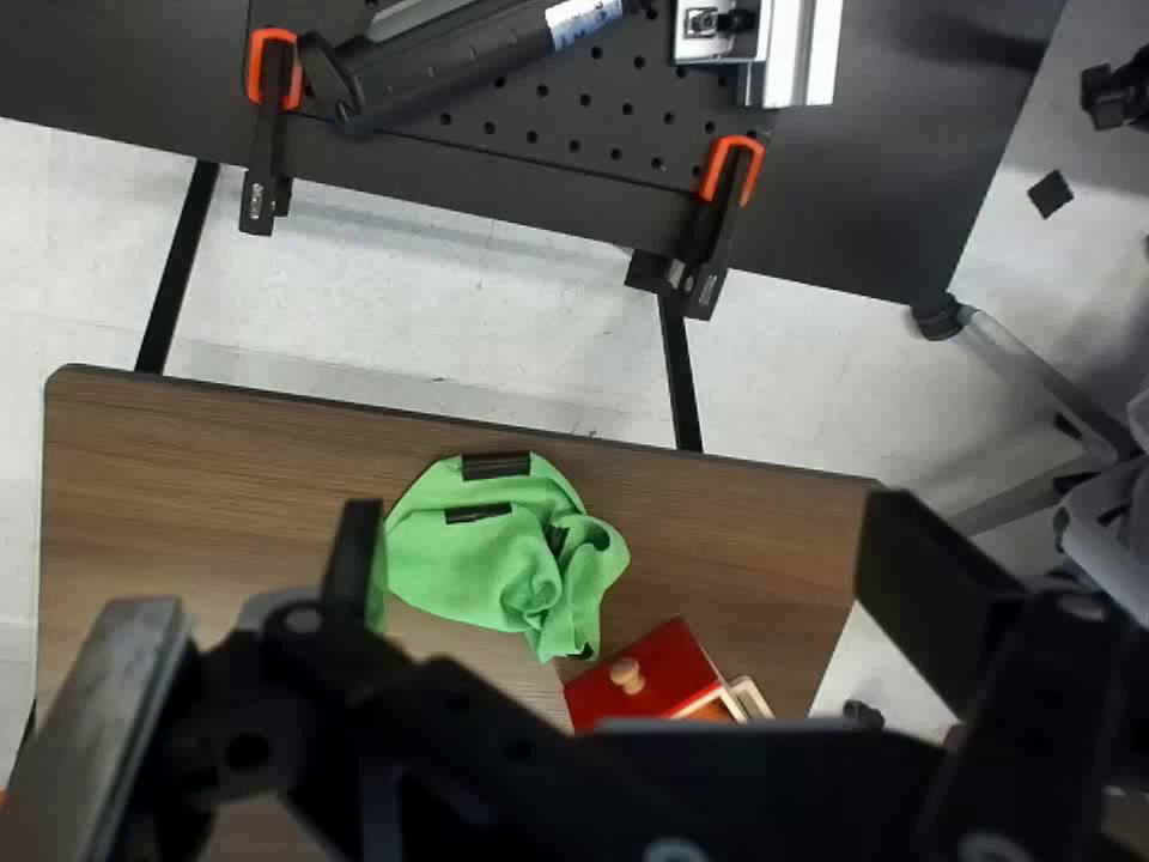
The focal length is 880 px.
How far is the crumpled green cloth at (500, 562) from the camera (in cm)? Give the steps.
Physical size ≈ 13.6 cm
Edge pixels: (488, 629), (522, 450)
Size in pixels = sqrt((522 - 488)^2 + (629 - 450)^2) = 182 px
Distance from the camera = focal length * physical size / size in pixels = 880 * 13.6 / 182 = 65.8 cm
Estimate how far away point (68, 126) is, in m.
0.540
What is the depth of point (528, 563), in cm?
63.8
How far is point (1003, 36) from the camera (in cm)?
56.4
